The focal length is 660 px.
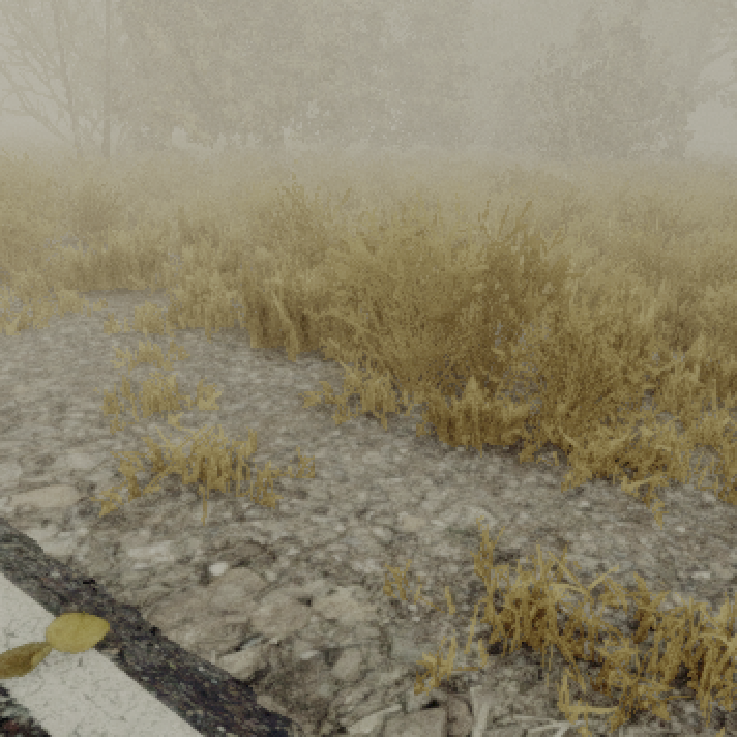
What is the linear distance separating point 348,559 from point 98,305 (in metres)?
3.14

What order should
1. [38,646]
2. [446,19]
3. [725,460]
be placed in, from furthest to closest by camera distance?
[446,19] → [725,460] → [38,646]

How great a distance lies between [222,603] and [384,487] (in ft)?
2.46

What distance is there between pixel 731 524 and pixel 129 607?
1774mm

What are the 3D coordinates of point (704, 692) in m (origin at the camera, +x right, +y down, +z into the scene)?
(0.72, 0.69, 1.31)

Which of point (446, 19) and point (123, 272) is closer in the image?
point (123, 272)

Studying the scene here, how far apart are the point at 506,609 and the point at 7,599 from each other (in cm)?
111

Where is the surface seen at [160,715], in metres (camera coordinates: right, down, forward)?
(-0.37, 0.62, 1.15)

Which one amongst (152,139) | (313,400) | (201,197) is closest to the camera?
(313,400)

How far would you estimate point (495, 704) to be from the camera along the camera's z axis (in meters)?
1.33

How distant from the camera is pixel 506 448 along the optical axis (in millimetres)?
2506

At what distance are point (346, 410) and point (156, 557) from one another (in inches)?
47.2

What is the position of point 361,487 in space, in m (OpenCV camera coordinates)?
(-0.02, 0.41, 2.22)

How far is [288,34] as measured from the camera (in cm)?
1623

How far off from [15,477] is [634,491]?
207cm

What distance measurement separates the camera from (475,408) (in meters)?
2.36

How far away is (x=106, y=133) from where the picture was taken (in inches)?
564

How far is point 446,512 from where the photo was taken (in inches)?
81.5

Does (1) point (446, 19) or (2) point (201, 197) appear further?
(1) point (446, 19)

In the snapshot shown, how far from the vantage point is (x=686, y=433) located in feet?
8.28

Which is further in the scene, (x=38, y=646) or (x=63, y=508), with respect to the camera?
(x=63, y=508)

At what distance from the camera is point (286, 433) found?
8.62 feet

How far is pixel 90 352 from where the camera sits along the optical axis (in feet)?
11.6
